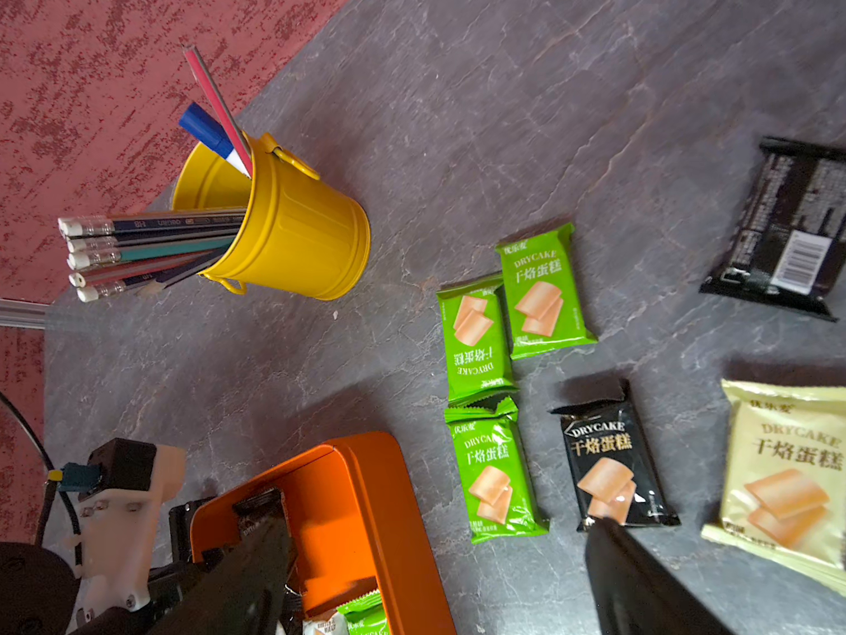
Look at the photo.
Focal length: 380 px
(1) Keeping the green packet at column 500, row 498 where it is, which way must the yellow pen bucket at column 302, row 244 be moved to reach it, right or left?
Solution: right
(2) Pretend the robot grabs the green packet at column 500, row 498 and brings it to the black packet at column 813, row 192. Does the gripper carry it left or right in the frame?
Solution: right
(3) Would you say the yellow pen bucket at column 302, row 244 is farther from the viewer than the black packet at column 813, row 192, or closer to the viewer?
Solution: farther
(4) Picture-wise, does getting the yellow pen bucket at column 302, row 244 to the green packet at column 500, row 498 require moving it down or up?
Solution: down
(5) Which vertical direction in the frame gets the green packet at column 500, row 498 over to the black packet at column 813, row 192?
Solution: up
